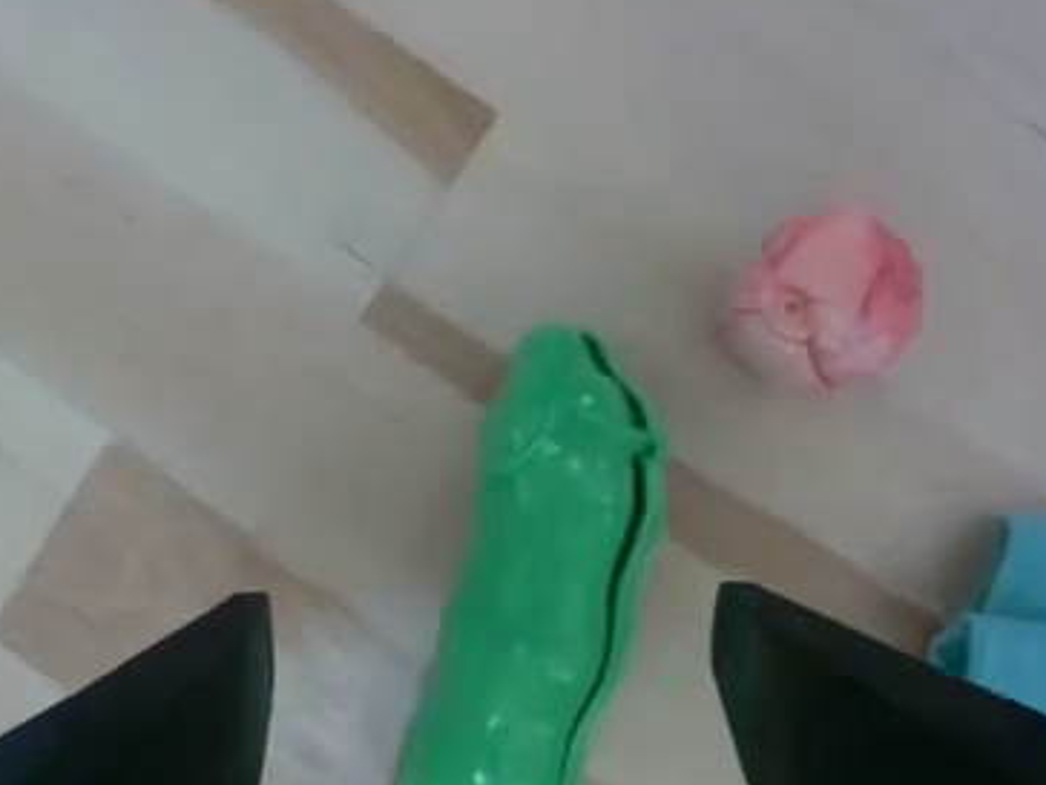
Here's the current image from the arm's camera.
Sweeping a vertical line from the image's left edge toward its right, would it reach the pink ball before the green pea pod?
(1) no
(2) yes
1
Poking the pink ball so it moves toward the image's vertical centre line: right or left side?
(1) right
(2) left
1
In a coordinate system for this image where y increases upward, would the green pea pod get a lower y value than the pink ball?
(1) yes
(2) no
1
